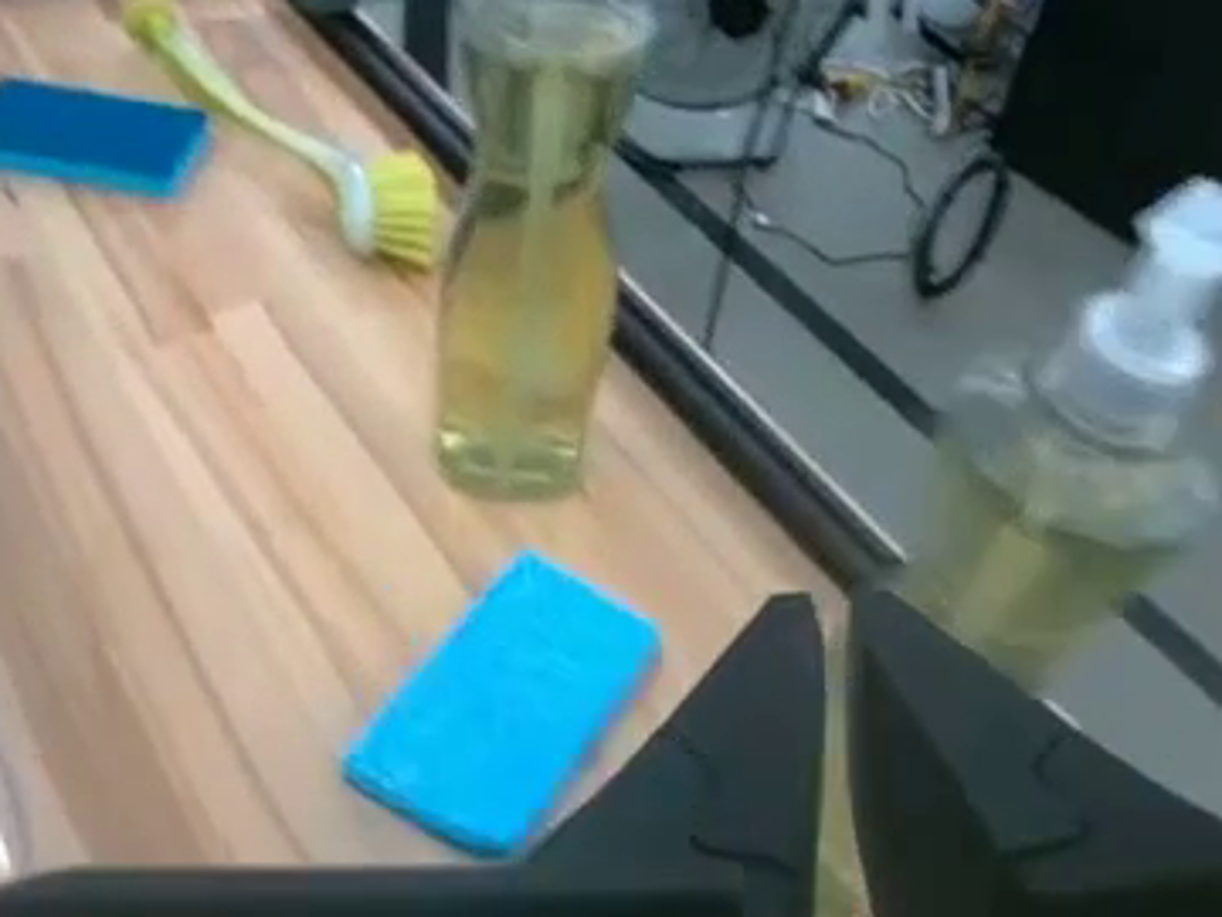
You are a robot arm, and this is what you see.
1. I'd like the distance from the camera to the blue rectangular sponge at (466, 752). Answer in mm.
353 mm or so.
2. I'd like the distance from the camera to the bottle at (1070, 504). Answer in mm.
226 mm or so.
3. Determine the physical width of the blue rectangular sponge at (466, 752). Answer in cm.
Close to 6.2 cm.
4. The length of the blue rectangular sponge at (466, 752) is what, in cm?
About 10.3 cm, I think.
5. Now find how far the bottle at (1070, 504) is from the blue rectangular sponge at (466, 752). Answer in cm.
Straight line: 21.8 cm.
